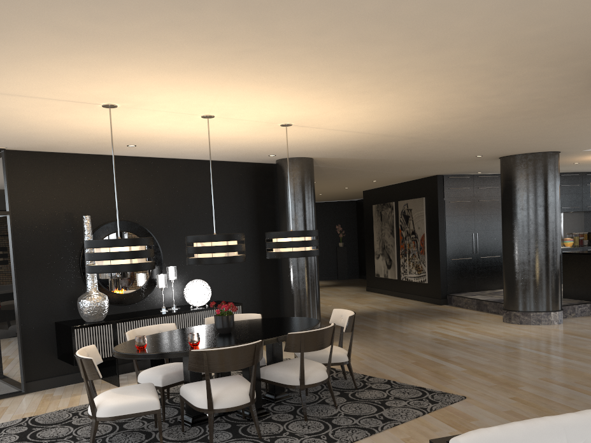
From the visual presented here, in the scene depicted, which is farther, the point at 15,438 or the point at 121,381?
the point at 121,381

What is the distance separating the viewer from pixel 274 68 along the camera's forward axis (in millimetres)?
3807

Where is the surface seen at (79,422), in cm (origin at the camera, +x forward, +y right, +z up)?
(500, -198, -185)

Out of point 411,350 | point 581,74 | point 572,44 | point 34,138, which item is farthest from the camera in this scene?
point 411,350

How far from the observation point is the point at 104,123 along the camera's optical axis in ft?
17.1

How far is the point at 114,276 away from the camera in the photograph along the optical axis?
693cm

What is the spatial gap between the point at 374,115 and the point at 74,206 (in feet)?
12.1

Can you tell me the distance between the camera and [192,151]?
7.07m

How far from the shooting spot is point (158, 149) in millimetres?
6844

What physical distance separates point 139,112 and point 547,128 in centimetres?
467

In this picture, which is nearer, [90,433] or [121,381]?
[90,433]

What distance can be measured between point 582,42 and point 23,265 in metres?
5.76

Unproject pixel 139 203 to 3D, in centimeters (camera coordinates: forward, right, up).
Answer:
(722, -200, 22)

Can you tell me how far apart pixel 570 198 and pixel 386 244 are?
426 cm

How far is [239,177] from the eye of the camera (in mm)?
8241

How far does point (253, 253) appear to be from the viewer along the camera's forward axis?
8.32m

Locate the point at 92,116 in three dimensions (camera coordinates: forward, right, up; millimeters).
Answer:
(4926, -1742, 893)

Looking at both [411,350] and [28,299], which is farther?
[411,350]

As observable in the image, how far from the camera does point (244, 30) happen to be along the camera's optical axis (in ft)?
10.2

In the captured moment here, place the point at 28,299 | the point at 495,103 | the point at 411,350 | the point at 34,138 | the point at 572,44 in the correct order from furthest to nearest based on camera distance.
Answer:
the point at 411,350 → the point at 28,299 → the point at 34,138 → the point at 495,103 → the point at 572,44

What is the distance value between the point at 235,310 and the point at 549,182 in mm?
6107

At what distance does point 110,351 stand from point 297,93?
368 centimetres

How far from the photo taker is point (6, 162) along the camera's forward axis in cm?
621
